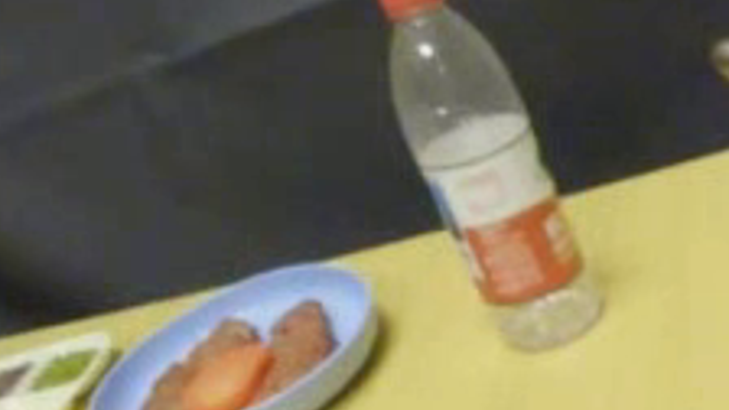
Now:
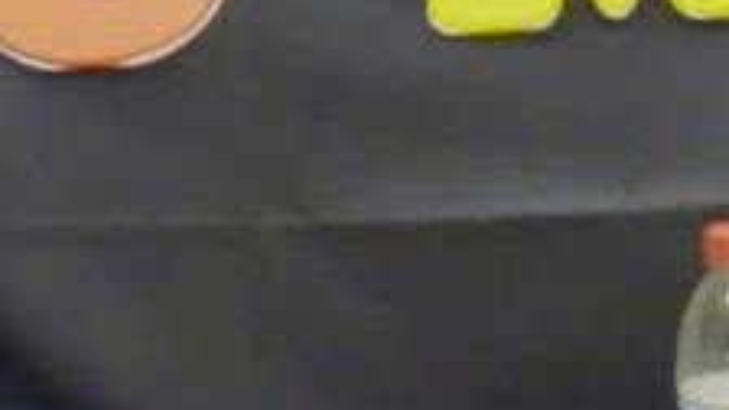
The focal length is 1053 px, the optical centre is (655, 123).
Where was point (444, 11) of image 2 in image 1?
out of view
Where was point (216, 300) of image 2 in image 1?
[127, 158]
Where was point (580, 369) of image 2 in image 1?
hidden
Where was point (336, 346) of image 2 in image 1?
[242, 168]
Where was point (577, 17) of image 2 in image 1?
out of view
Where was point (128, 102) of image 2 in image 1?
out of view
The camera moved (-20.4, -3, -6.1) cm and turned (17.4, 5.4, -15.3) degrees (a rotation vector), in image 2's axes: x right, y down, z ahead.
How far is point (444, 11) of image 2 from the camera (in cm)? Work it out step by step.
Match in image 1: out of view, so can't triangulate
Estimated depth ~ 89.3 cm
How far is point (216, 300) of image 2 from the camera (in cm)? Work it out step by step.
Match in image 1: (127, 158)
Lens distortion: too large to triangulate
Estimated depth ~ 86.6 cm
